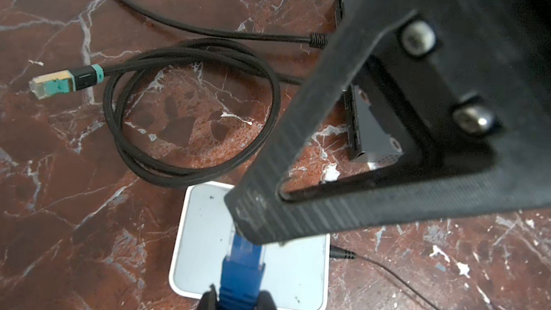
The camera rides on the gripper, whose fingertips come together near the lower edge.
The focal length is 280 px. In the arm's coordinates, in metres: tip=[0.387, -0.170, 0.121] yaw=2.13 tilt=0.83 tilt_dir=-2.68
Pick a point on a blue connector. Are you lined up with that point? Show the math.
Blue connector: at (239, 288)
Where the gripper would land if lowered straight down: (234, 309)
Gap right in the image ≈ 0.001 m
Gap up in the image ≈ 0.007 m
Image right, in the arm's axes = (cos(yaw), sin(yaw)) = (cos(2.13), sin(2.13)) = (-0.531, 0.848)
Image up, in the arm's axes = (-sin(yaw), cos(yaw)) = (-0.848, -0.531)
Move = gap right × image right + gap up × image up = 0.001 × (-0.531, 0.848) + 0.007 × (-0.848, -0.531) = (-0.006, -0.003) m
Target = tip + move = (0.387, -0.170) + (-0.006, -0.003) = (0.381, -0.173) m
Length of the move = √((-0.006)² + (-0.003)²) = 0.007 m
Lined up (within 0.02 m)? 0.007 < 0.02, so yes
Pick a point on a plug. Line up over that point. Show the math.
Plug: at (342, 253)
Where the gripper would land if lowered straight down: (234, 309)
Gap right in the image ≈ 0.089 m
Gap up in the image ≈ 0.018 m
Image right, in the arm's axes = (cos(yaw), sin(yaw)) = (cos(2.13), sin(2.13)) = (-0.531, 0.848)
Image up, in the arm's axes = (-sin(yaw), cos(yaw)) = (-0.848, -0.531)
Move = gap right × image right + gap up × image up = 0.089 × (-0.531, 0.848) + 0.018 × (-0.848, -0.531) = (-0.063, 0.066) m
Target = tip + move = (0.387, -0.170) + (-0.063, 0.066) = (0.324, -0.104) m
Length of the move = √((-0.063)² + 0.066²) = 0.091 m
Lined up already (within 0.02 m)? 0.091 ≥ 0.02, so no
